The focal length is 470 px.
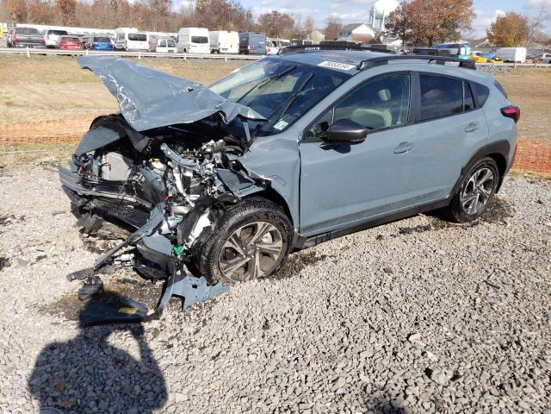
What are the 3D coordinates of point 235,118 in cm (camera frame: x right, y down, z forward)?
(-35, -78, 412)

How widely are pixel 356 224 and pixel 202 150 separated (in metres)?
1.64

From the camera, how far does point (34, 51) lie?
26391 millimetres

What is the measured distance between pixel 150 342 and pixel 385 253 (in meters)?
2.53

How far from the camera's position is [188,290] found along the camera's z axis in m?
3.71

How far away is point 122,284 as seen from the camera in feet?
13.0

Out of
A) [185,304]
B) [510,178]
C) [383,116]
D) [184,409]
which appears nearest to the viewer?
[184,409]

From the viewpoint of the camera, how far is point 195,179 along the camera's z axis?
3.78 m

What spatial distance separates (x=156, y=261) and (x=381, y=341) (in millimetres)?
1798

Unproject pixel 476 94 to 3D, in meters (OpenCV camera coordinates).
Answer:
(2.16, -1.21, 5.04)

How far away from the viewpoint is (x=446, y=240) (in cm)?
514

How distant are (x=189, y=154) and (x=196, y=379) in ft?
5.84

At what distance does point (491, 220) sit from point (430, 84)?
2.06m

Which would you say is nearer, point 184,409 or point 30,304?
point 184,409

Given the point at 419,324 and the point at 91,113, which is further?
the point at 91,113

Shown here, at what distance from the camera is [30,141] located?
8.73 metres

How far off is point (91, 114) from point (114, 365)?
37.0ft

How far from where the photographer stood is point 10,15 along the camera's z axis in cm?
7819

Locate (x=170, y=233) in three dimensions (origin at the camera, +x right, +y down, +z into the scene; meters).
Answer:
(-0.83, 0.21, 3.70)

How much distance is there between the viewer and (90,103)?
52.6ft

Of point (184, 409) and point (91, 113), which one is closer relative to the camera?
point (184, 409)

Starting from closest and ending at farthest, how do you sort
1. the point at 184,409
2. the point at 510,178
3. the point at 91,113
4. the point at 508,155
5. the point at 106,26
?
the point at 184,409 → the point at 508,155 → the point at 510,178 → the point at 91,113 → the point at 106,26

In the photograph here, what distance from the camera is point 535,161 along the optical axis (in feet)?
29.9
